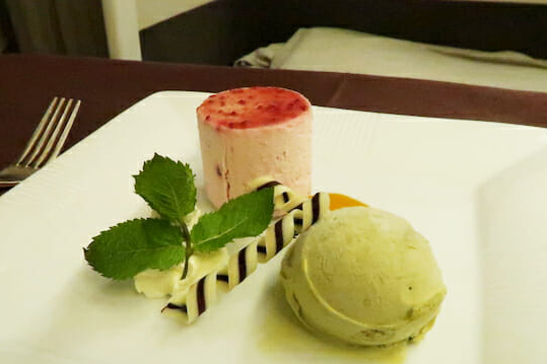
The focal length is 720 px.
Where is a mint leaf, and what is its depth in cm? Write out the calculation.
Position in the image: (135, 247)
Endpoints: (84, 257), (182, 239)
Size in pixels = √((182 - 84)² + (257 - 239)²) = 100 px
Actual size ≈ 3.2 cm
Depth = focal length × actual size / size in pixels = 720 × 3.2 / 100 = 23.0 cm
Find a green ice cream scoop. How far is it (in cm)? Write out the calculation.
Position in the image: (364, 278)
Endpoints: (283, 260), (443, 296)
Size in pixels = √((443 - 283)² + (296 - 260)²) = 164 px
Actual size ≈ 5.0 cm
Depth = focal length × actual size / size in pixels = 720 × 5.0 / 164 = 22.0 cm
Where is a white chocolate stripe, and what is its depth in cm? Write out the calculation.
Position in the image: (251, 256)
Endpoints: (172, 314), (326, 195)
Size in pixels = √((326 - 172)² + (314 - 195)²) = 195 px
Actual size ≈ 6.4 cm
Depth = focal length × actual size / size in pixels = 720 × 6.4 / 195 = 23.6 cm
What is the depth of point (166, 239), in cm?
23.5
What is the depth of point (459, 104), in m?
0.373
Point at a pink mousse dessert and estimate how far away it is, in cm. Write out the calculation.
Position in the image: (254, 140)
Endpoints: (202, 158), (311, 121)
Size in pixels = √((311 - 202)² + (158 - 121)²) = 115 px
Actual size ≈ 4.4 cm
Depth = focal length × actual size / size in pixels = 720 × 4.4 / 115 = 27.5 cm
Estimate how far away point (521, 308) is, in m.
0.226
